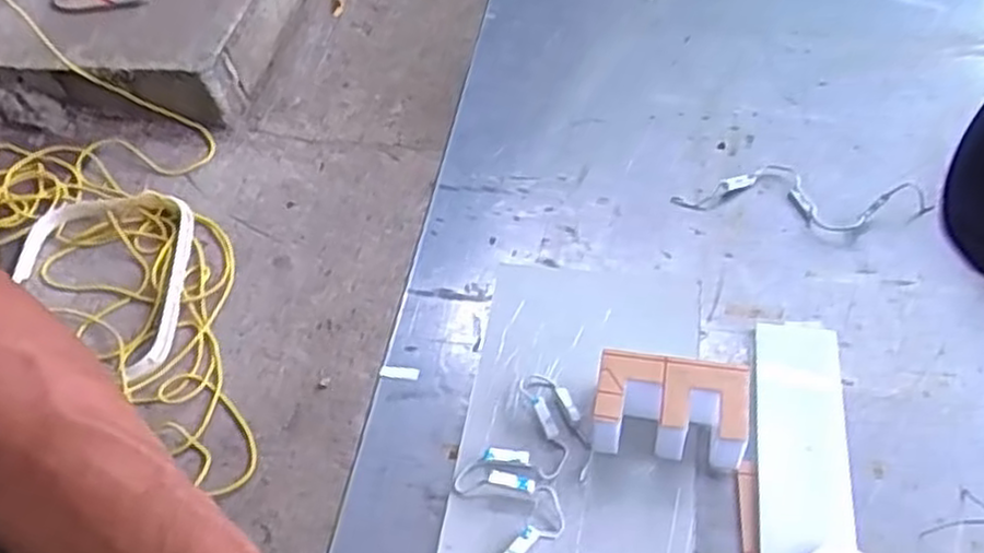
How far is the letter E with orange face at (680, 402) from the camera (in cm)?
46.7
